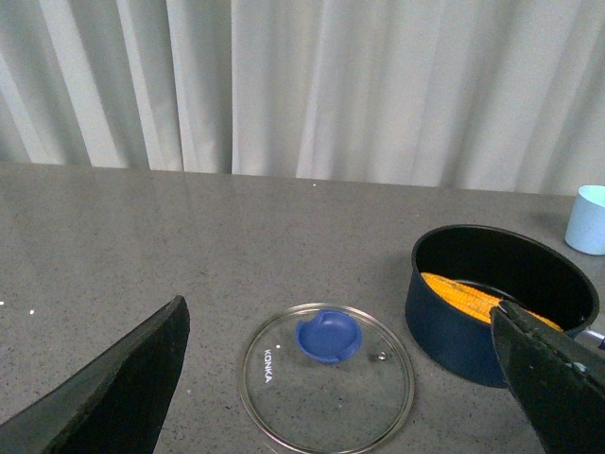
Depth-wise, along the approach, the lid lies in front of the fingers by 16 centimetres.
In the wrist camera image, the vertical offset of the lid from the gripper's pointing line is 23 centimetres down.
